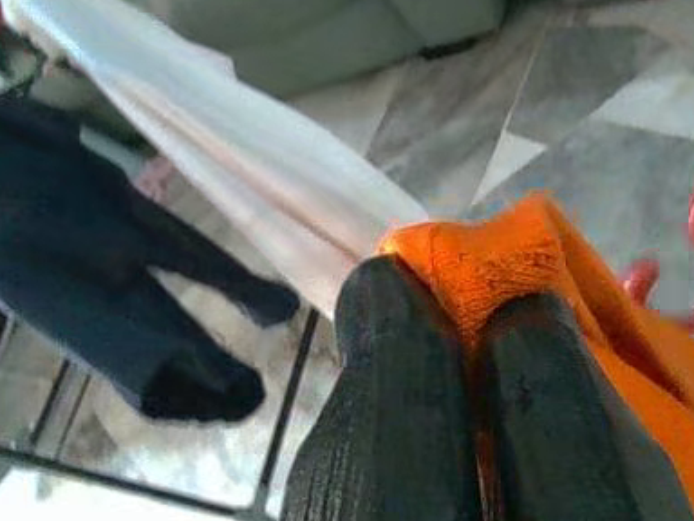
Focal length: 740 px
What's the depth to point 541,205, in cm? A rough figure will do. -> The depth is 9 centimeters.
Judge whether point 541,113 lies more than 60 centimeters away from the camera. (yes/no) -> yes
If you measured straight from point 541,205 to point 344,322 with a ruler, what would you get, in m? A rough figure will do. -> Roughly 0.03 meters in a straight line.
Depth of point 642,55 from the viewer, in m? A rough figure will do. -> Roughly 1.06 meters.
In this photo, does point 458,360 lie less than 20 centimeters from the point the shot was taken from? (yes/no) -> yes
